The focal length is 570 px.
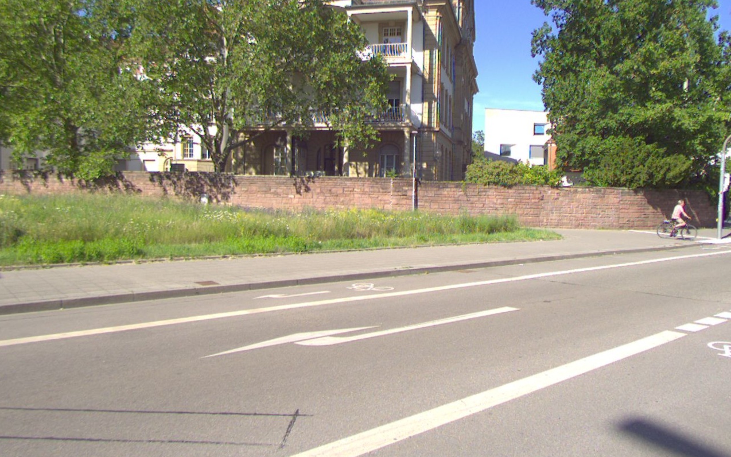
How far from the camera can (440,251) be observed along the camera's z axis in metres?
15.8

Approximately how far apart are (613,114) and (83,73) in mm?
29532

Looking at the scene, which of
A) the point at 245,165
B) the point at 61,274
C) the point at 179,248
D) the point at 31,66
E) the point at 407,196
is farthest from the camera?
the point at 245,165

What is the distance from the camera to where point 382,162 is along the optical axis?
143 feet

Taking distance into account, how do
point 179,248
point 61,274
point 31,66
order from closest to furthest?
point 61,274, point 179,248, point 31,66

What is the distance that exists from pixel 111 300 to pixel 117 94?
2336 cm

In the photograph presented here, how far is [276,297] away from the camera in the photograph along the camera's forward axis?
29.7ft

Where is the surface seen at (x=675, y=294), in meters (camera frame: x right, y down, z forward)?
(5.31, 1.08, 9.89)

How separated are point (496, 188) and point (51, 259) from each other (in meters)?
23.4

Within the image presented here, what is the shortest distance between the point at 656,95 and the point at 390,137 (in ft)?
58.7

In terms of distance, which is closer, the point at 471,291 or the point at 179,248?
the point at 471,291

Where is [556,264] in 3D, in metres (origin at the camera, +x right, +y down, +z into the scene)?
(4.87, 0.88, 14.67)

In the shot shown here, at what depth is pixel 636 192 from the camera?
3224 cm

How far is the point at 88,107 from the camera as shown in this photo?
27.9 m

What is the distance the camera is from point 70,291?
843cm

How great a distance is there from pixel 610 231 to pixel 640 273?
15.3m

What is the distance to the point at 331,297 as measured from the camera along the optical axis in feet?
29.6

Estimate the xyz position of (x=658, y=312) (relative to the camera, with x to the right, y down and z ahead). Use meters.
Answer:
(4.21, 1.15, 8.29)

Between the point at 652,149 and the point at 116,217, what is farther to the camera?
the point at 652,149

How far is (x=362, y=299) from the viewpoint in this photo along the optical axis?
9.01 meters

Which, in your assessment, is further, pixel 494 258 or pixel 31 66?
pixel 31 66

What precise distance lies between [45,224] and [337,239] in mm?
7311

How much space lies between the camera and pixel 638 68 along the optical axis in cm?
3211
